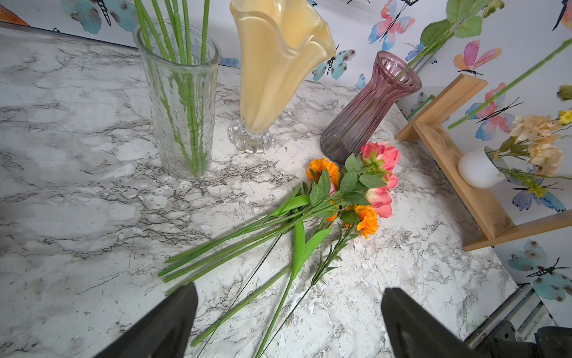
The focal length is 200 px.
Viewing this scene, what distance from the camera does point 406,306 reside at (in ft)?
0.25

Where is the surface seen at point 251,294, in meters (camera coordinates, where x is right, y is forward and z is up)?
(-0.055, 0.298, -0.156)

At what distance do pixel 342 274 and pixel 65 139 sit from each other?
19.45 inches

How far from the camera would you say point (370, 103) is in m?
0.39

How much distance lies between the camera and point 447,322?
40.3 centimetres

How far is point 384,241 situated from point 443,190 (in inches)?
13.85

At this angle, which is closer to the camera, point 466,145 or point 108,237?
point 108,237

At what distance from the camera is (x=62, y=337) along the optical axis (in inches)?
8.35

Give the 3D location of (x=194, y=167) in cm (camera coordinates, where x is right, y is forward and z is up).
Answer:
(-15.1, 32.2, 2.3)

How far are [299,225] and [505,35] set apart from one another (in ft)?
2.54

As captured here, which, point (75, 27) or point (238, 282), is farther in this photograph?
point (75, 27)

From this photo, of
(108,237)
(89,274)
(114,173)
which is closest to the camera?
(89,274)

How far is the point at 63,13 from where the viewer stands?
0.38 m

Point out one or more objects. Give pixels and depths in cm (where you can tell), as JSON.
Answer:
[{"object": "clear vase", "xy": [182, 123]}, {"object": "shelf", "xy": [457, 174], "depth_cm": 55.5}]

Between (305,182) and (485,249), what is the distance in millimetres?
569

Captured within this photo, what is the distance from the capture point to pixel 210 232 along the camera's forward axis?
1.042 feet

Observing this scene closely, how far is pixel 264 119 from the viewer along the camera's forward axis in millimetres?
351

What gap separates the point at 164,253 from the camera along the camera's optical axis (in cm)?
28.2
